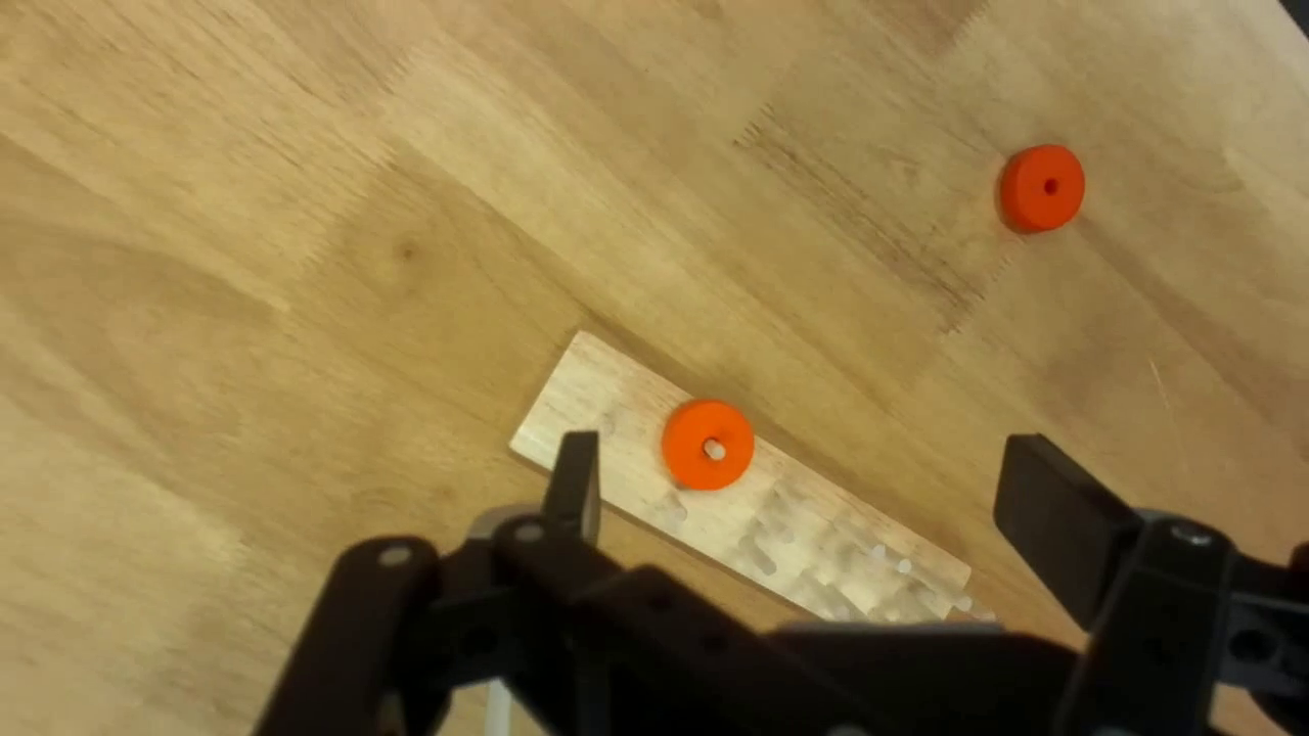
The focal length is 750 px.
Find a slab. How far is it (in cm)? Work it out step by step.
Position in the image: (579, 394)
Endpoints: (727, 569), (794, 458)
Span in the image = √((794 − 727)² + (569 − 458)²) = 130 px
True span ≈ 5.4 cm
Depth = focal length × true span ÷ span in the image = 750 × 5.4 ÷ 130 = 31.2 cm
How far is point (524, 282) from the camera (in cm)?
28.6
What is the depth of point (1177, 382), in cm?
37.0
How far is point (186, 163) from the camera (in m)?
0.253
